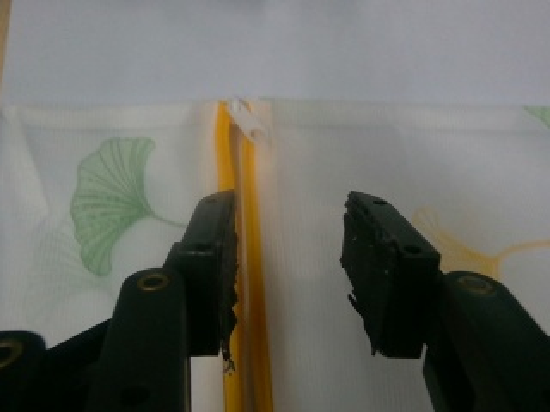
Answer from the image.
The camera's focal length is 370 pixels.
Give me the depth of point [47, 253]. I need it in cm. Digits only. 13.6
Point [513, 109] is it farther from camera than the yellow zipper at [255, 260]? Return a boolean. true
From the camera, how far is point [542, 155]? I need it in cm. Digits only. 17.2
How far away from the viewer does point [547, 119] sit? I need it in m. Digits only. 0.178
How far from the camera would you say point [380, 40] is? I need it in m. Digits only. 0.183
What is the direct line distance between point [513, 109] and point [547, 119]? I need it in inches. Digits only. 0.6
